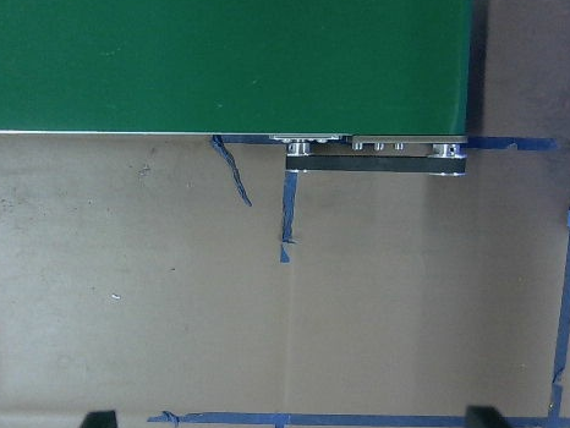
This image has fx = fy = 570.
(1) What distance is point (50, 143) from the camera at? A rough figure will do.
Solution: ~0.44m.
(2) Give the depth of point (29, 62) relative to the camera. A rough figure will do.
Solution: ~0.37m.
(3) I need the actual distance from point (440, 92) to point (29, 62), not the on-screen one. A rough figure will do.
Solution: ~0.28m.
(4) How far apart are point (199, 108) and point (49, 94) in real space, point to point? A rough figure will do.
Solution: ~0.10m.
